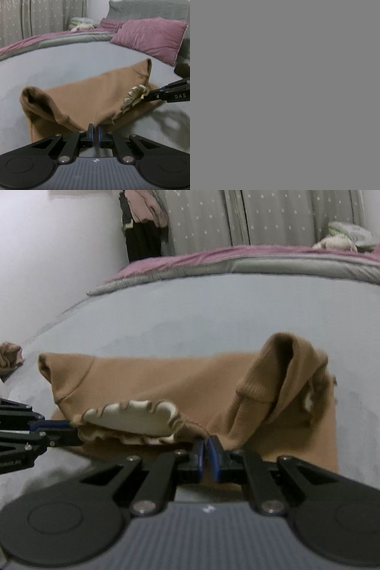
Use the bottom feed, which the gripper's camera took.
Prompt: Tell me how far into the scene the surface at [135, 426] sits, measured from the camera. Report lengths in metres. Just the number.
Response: 0.163

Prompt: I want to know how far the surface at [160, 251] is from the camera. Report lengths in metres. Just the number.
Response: 2.385

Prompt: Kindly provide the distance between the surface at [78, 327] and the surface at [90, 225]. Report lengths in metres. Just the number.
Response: 2.005

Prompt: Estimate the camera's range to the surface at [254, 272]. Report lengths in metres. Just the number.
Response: 0.862

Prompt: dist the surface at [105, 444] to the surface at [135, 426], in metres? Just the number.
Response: 0.058

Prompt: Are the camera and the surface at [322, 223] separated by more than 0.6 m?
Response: Yes.

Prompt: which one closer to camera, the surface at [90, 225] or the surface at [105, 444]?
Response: surface at [105, 444]

